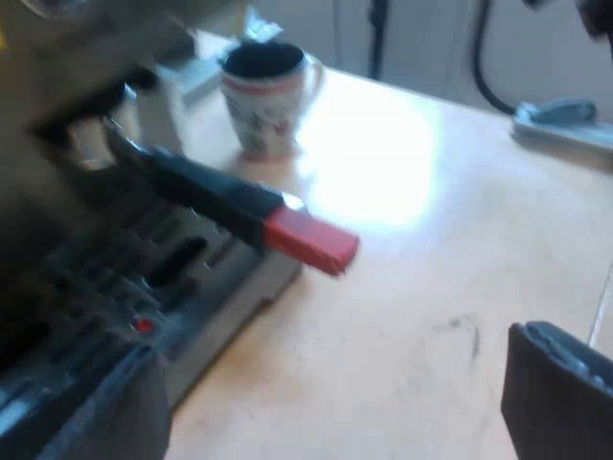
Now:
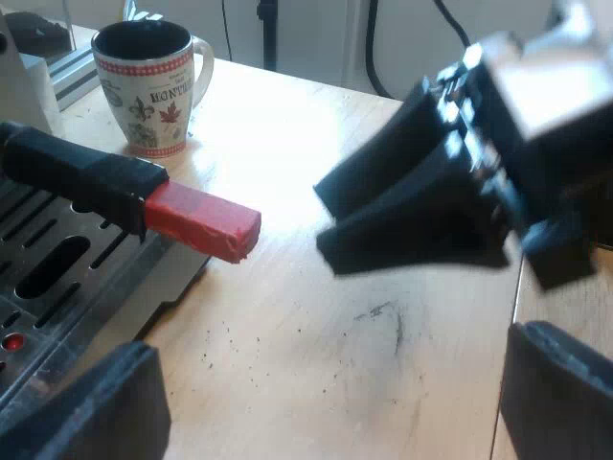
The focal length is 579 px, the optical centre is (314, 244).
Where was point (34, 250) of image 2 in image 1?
[160, 246]
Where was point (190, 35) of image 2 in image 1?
[303, 55]
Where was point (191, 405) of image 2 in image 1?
[281, 390]
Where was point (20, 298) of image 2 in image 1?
[148, 287]
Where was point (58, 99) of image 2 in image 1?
[187, 107]
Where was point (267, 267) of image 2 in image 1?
[356, 273]
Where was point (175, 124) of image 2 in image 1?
[284, 133]
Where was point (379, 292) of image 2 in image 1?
[459, 305]
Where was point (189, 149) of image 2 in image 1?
[293, 154]
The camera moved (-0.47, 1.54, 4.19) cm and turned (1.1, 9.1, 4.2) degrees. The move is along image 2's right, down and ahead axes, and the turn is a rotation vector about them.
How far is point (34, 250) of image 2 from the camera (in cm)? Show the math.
In image 1: (160, 246)
Lens distortion: small
With the camera's turn undone = (160, 246) rotated by (-1.1, -9.1, -4.2) degrees = (57, 273)
Disparity in x = 57 − 34 = 23 px
Pixels from centre = 57 − 314 = -257 px
Depth = (focal length × move right − pixels from centre × move ahead) / disparity = (579 × (-0.47) − (-257) × 4.19) / 23 = (-272.13 − (-1076.83)) / 23 = 804.7 / 23 = 35.0 cm
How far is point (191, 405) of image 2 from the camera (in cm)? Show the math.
In image 1: (281, 390)
Lens distortion: small
With the camera's turn undone = (281, 390) rotated by (-1.1, -9.1, -4.2) degrees = (198, 411)
Disparity in x = 198 − 191 = 7 px, too small to triangulate
Depth ≈ 34.3 cm
